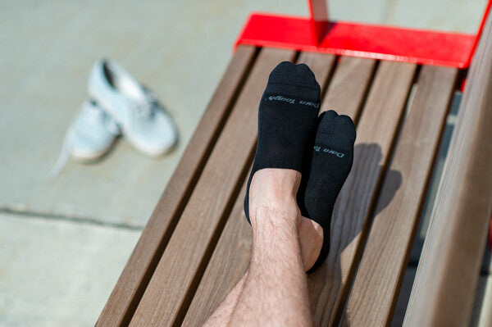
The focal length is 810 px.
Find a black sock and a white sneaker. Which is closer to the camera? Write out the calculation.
Black sock: pixel (325, 172), depth ≈ 124.7 cm
White sneaker: pixel (132, 108), depth ≈ 173.0 cm
Compare the depths: 124.7 < 173.0
Answer: black sock
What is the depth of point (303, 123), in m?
1.285
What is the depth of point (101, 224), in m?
1.621
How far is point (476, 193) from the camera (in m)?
0.912
